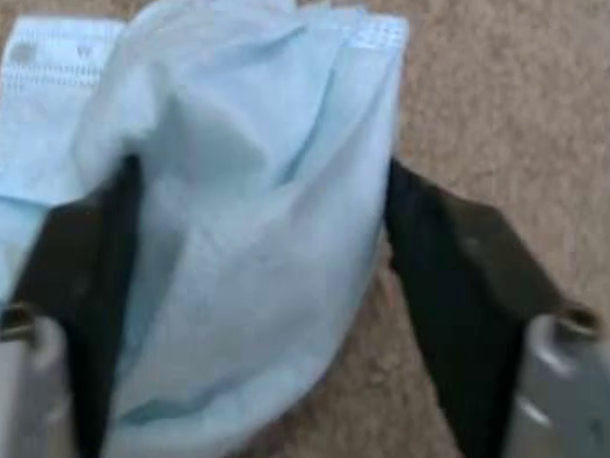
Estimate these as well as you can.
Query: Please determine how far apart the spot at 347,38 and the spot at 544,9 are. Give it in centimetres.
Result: 6.6 cm
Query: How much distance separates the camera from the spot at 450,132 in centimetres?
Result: 14.8 cm
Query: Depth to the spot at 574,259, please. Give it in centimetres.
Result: 14.0 cm
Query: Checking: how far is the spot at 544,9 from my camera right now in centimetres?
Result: 16.3 cm
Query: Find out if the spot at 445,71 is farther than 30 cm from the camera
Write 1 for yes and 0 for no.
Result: 0
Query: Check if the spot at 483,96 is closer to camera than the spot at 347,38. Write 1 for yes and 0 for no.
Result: 0
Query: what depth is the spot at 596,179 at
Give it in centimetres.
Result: 14.7 cm
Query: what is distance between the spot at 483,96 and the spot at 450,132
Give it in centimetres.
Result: 1.2 cm
